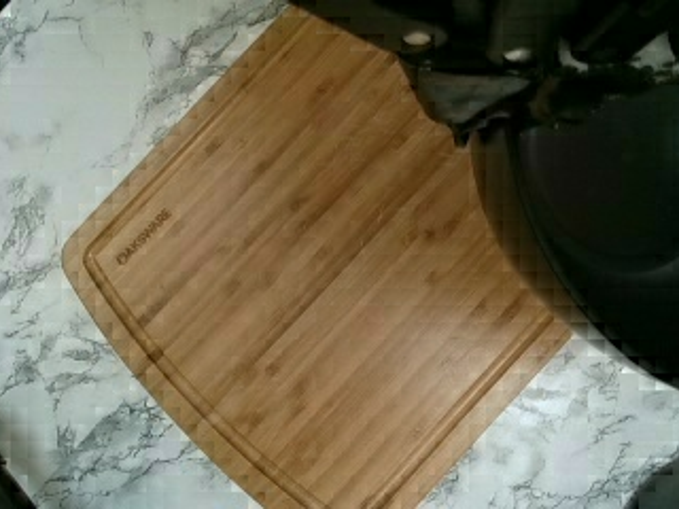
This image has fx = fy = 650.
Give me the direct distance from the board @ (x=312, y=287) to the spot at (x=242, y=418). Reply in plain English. The board @ (x=312, y=287) and the spot at (x=242, y=418) are 98 mm apart.
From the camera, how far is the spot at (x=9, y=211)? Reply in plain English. The z-distance from the camera to the spot at (x=9, y=211) is 506 mm.
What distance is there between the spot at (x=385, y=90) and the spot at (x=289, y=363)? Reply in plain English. Between the spot at (x=385, y=90) and the spot at (x=289, y=363), the distance is 200 mm.
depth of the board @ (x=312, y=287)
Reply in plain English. The board @ (x=312, y=287) has a depth from the camera of 442 mm.
